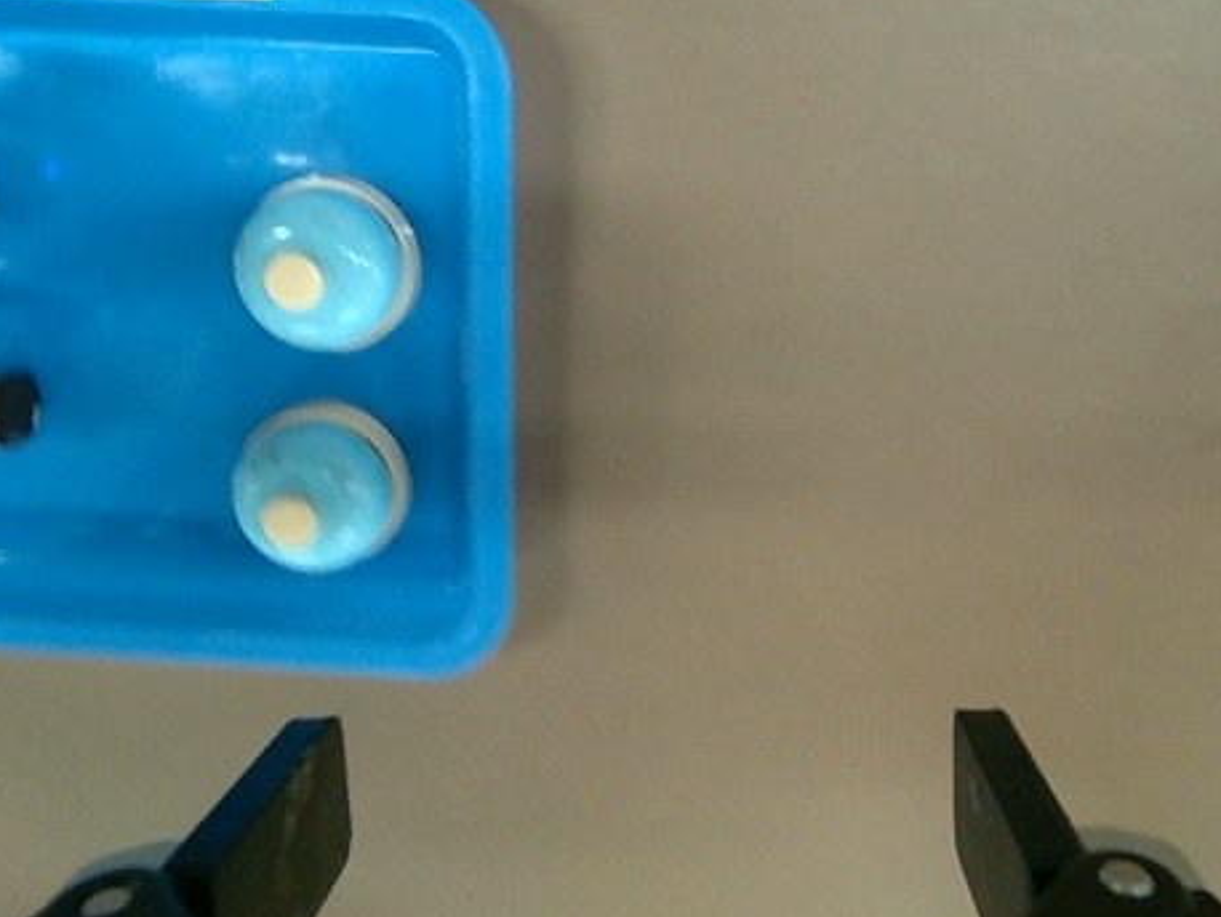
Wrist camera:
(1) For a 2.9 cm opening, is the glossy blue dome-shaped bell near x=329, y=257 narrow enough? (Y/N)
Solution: N
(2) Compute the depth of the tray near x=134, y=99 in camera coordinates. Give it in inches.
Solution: 14.8 in
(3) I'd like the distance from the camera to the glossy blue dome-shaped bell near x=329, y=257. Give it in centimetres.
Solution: 35.1 cm
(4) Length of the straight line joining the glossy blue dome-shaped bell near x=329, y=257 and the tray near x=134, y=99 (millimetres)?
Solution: 103 mm
